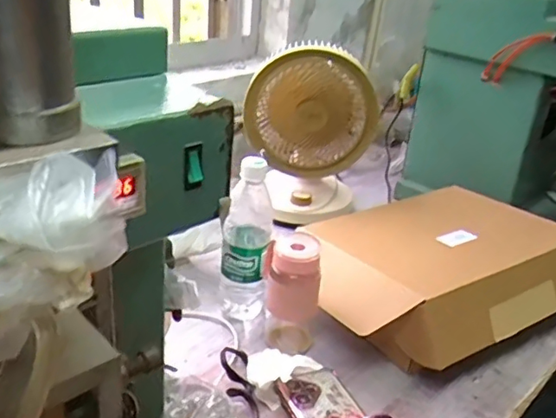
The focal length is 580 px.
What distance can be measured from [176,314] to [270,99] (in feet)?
1.926

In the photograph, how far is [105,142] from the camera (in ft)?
0.685

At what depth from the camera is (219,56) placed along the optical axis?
1.501m

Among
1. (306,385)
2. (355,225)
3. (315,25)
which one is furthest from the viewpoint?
(315,25)

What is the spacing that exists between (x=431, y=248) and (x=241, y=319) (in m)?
0.493

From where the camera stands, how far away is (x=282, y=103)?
40.44 inches

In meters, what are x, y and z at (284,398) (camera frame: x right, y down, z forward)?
(0.007, 0.218, 0.670)

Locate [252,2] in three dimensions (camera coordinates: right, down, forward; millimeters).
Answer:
(-61, -500, 1397)

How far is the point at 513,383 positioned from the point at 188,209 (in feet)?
1.862

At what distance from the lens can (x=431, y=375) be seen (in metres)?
0.735

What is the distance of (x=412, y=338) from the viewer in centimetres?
70.8

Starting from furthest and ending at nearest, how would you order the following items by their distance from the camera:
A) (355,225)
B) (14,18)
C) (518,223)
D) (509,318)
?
(355,225) → (518,223) → (509,318) → (14,18)

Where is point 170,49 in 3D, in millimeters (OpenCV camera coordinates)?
(-281, -418, 1513)

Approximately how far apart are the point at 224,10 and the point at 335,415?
3.665 ft

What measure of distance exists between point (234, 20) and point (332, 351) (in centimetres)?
96.2

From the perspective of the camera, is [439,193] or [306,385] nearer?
[306,385]

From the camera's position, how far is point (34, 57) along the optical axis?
0.645 ft

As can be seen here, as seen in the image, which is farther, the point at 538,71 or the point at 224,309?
the point at 538,71

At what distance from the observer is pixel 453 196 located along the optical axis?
3.560 ft

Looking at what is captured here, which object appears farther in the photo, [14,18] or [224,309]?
[224,309]

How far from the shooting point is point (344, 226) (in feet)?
4.133

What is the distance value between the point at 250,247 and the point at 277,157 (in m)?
0.317

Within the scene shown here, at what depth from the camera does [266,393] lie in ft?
2.224
